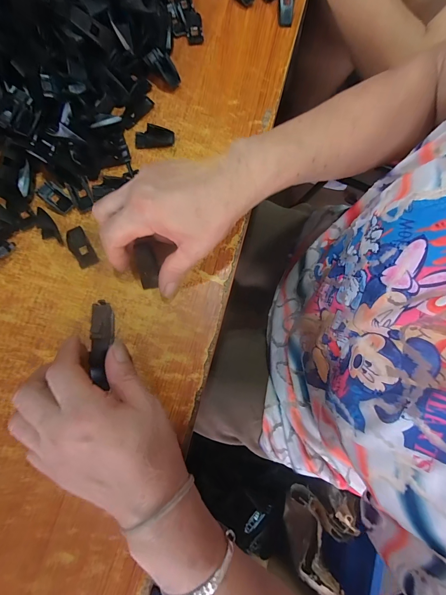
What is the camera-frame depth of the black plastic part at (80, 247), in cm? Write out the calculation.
Opposite edges: (70, 229), (91, 266)
Physical span across the line of sight ≈ 4.2 cm
Span in the image = √((91 − 70)² + (266 − 229)²) = 43 px
Focal length ≈ 290 px
Depth = focal length × physical span ÷ span in the image = 290 × 4.2 ÷ 43 = 28.3 cm
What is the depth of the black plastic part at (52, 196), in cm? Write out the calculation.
Opposite edges: (43, 183), (69, 211)
Physical span across the line of sight ≈ 4.0 cm
Span in the image = √((69 − 43)² + (211 − 183)²) = 38 px
Depth = focal length × physical span ÷ span in the image = 290 × 4.0 ÷ 38 = 30.5 cm
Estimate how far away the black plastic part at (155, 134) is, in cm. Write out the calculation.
Opposite edges: (135, 136), (175, 136)
Physical span across the line of sight ≈ 4.2 cm
Span in the image = 175 − 135 = 40 px
Depth = focal length × physical span ÷ span in the image = 290 × 4.2 ÷ 40 = 30.4 cm
